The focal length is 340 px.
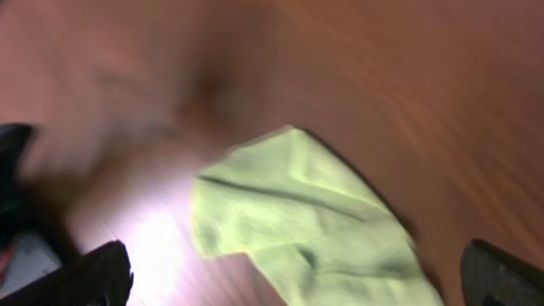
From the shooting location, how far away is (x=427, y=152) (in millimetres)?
380

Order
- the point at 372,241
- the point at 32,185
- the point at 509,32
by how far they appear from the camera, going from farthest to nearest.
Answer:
the point at 32,185 > the point at 509,32 > the point at 372,241

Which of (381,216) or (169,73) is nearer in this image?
(381,216)

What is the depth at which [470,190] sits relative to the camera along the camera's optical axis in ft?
1.217

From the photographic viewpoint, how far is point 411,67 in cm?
38.9

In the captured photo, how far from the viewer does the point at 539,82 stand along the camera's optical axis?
0.369m

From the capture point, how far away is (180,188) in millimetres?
415

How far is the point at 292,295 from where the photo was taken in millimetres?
359

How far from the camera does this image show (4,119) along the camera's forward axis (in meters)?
0.451

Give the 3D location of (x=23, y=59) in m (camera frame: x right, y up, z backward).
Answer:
(-0.323, 0.122, -0.456)

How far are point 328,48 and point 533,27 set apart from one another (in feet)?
0.786

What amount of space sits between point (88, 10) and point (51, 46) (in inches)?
2.67

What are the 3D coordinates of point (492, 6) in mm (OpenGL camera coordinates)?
(261, 172, -382)

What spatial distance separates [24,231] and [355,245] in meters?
0.369

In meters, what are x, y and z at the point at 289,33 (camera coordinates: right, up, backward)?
(0.022, 0.146, -0.411)

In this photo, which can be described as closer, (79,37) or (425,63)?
(425,63)

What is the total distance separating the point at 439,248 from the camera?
37.1 cm

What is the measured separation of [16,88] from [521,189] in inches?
24.65

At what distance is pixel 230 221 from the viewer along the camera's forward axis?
393 mm

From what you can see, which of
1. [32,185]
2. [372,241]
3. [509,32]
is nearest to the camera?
[372,241]

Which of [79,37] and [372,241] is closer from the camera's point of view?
[372,241]

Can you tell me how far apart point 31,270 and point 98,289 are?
15.41 inches
